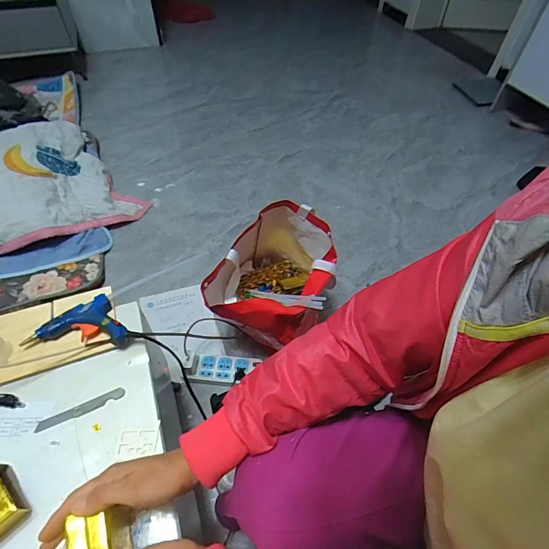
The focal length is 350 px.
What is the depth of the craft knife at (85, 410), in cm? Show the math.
Opposite edges: (34, 430), (125, 391)
Physical size across the line of sight ≈ 13.6 cm
Apparent size = √((125 - 34)² + (430 - 391)²) = 99 px
Distance from the camera = focal length · physical size / apparent size = 350 · 13.6 / 99 = 48.1 cm
